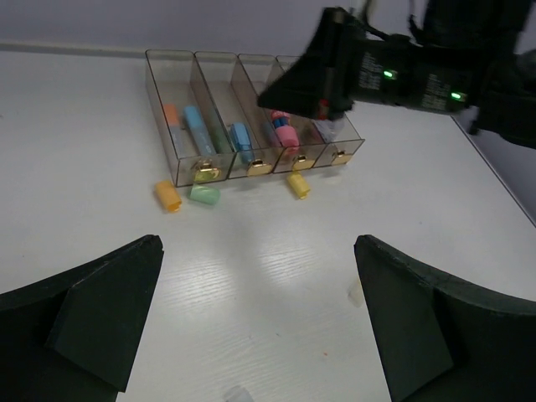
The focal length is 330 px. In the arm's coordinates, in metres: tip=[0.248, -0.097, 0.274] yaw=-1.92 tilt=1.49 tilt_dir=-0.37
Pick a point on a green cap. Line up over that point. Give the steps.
Green cap: at (203, 194)
Spot straight below the gripper: (192, 351)
Offset right in the image ~ -0.012 m (measured parallel to the ground, though from here the point appears right of the landing spot)
Offset up in the image ~ 0.197 m
Image right, in the arm's axes = (cos(yaw), sin(yaw)) = (cos(-1.92), sin(-1.92)) = (-0.342, -0.940)
Image up, in the arm's axes = (-sin(yaw), cos(yaw)) = (0.940, -0.342)
Move = offset right * image right + offset up * image up = -0.012 * (-0.342, -0.940) + 0.197 * (0.940, -0.342) = (0.189, -0.056) m
New position = tip + move = (0.248, -0.097) + (0.189, -0.056) = (0.437, -0.153) m
Length of the move = sqrt(0.189**2 + (-0.056)**2) = 0.197 m
Lined up before moving (within 0.02 m)? 0.197 >= 0.02, so no
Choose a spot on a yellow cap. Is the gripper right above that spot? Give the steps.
Yellow cap: at (296, 180)
Spot straight below the gripper: (192, 351)
Offset right in the image ~ 0.129 m
Offset up in the image ~ 0.257 m
Image right, in the arm's axes = (cos(yaw), sin(yaw)) = (cos(-1.92), sin(-1.92)) = (-0.342, -0.940)
Image up, in the arm's axes = (-sin(yaw), cos(yaw)) = (0.940, -0.342)
Move = offset right * image right + offset up * image up = 0.129 * (-0.342, -0.940) + 0.257 * (0.940, -0.342) = (0.197, -0.209) m
New position = tip + move = (0.248, -0.097) + (0.197, -0.209) = (0.445, -0.306) m
Length of the move = sqrt(0.197**2 + (-0.209)**2) = 0.287 m
Lined up (within 0.02 m)? 0.287 >= 0.02, so no
